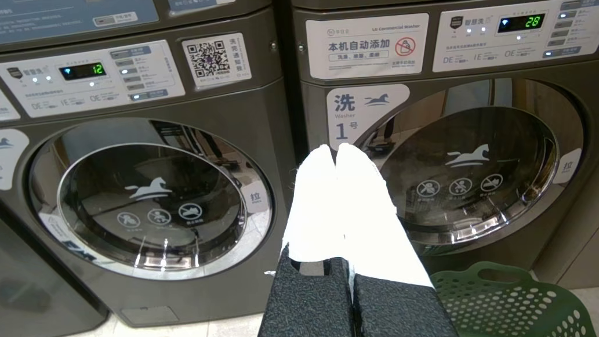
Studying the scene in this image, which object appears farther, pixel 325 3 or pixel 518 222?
pixel 518 222

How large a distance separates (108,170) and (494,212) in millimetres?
913

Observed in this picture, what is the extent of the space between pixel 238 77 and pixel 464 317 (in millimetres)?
958

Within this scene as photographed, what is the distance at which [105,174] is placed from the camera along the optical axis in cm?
79.5

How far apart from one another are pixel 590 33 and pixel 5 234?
1304mm

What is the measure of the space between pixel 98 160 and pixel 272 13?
0.46 metres

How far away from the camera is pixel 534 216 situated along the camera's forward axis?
946mm

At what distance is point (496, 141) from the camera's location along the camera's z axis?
785 mm

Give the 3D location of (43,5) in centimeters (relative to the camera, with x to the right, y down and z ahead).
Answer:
(-36.5, -23.2, 53.6)

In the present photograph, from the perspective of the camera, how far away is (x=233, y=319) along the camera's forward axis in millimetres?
1268

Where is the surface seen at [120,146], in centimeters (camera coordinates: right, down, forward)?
(-35.3, -4.4, 74.1)

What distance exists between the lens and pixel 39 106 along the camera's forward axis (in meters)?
0.65

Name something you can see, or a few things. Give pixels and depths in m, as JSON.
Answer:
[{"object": "green laundry basket", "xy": [516, 316], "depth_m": 1.066}]

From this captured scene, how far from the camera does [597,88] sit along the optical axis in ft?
2.30

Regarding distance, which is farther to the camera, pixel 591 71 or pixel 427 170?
pixel 427 170

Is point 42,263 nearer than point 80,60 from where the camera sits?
No

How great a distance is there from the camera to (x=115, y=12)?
1.820ft

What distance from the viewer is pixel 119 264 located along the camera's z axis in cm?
97.3
